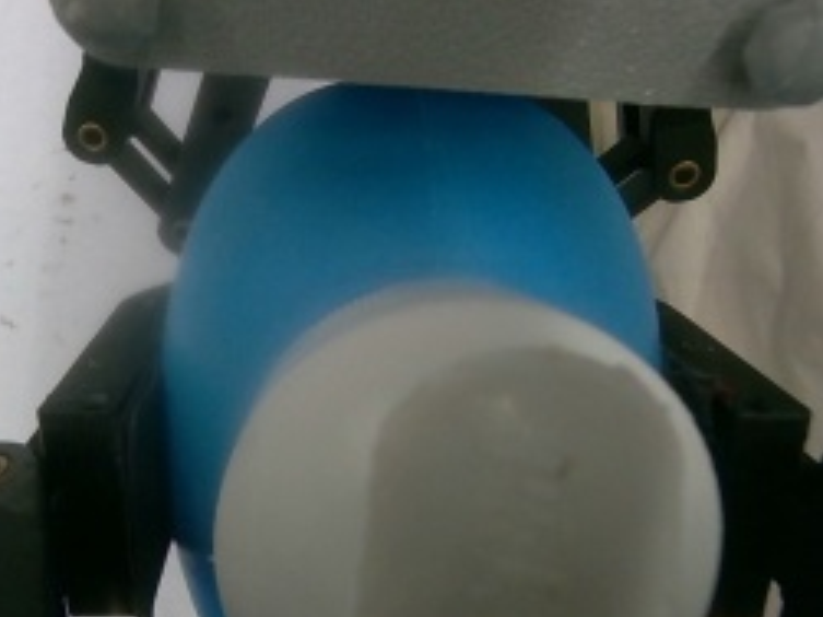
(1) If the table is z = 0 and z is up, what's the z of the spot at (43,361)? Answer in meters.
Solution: 0.000
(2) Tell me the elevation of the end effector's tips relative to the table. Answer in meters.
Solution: 0.218
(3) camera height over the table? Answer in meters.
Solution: 0.330
